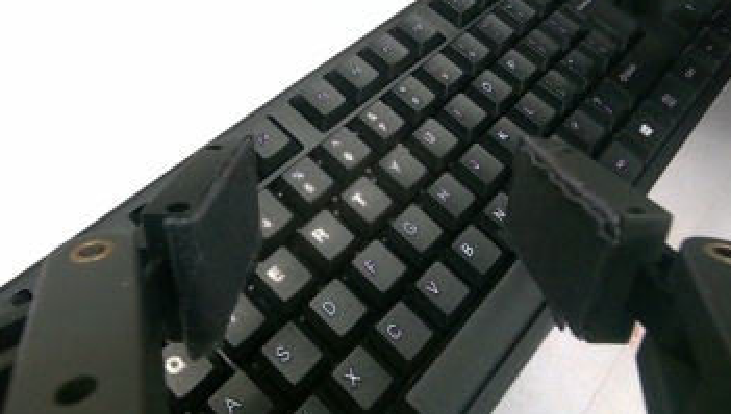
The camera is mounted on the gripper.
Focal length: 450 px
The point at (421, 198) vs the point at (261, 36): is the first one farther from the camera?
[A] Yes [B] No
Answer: B
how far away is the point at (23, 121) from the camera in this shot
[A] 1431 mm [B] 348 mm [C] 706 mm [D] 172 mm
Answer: D
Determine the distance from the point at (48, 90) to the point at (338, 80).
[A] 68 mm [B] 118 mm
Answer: B
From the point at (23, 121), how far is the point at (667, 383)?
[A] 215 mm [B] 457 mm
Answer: A
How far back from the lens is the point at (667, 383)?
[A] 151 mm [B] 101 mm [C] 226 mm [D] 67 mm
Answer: D
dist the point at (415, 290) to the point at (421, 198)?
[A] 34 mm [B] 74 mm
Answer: A
